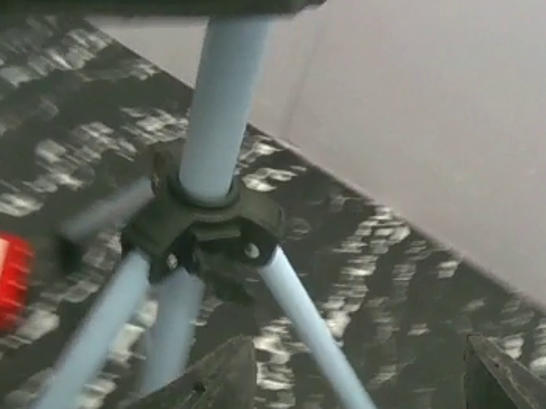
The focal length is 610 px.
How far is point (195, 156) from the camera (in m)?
0.21
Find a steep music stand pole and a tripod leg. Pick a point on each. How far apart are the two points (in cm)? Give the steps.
Steep music stand pole: pixel (231, 221), depth ≈ 22.1 cm
Tripod leg: pixel (81, 360), depth ≈ 22.2 cm
Gap across the image ≈ 7.5 cm
Depth gap = 22.2 − 22.1 = 0.1 cm
Total distance = √(gap across the image² + depth gap²) = √(7.5² + 0.1²) = 7.5 cm
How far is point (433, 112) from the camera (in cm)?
60.7
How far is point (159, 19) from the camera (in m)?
0.16
